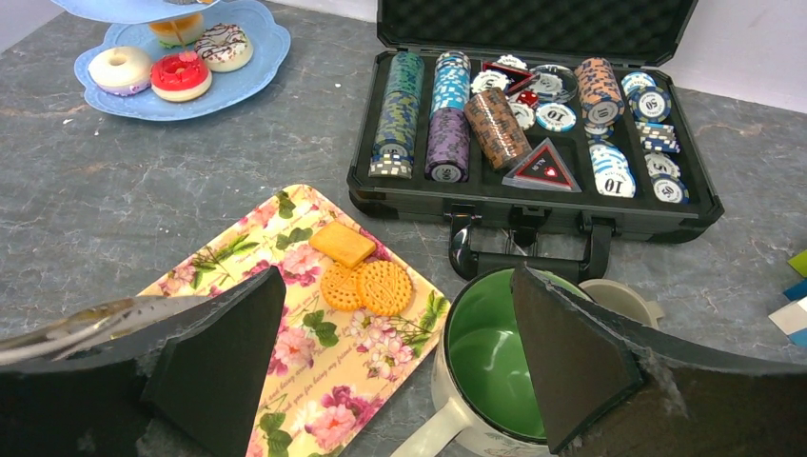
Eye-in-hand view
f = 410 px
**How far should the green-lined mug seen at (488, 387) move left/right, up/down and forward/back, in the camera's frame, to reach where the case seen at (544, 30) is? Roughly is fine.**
Right 4 in, up 14 in, forward 6 in

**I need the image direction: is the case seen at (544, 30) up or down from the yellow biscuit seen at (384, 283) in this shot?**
Up

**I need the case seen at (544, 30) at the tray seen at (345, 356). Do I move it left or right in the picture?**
Left

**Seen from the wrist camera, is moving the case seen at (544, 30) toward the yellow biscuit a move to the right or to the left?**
Left

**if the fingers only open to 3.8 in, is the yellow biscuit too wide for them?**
No

